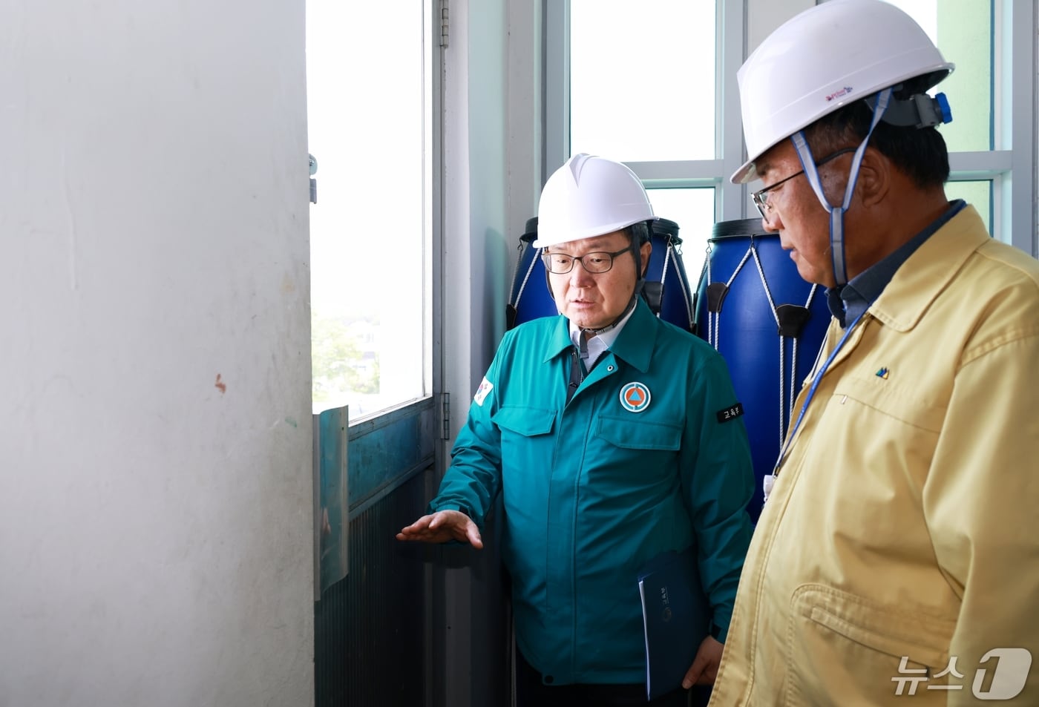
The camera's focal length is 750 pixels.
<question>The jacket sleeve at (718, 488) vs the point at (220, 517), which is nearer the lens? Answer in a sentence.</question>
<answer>It's the point at (220, 517).</answer>
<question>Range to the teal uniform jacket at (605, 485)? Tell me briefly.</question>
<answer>Approximately 1362 mm.</answer>
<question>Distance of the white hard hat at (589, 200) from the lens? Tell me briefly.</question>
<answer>1482 mm.</answer>
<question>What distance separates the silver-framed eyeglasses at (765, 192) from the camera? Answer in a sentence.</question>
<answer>Its depth is about 1057 mm.</answer>
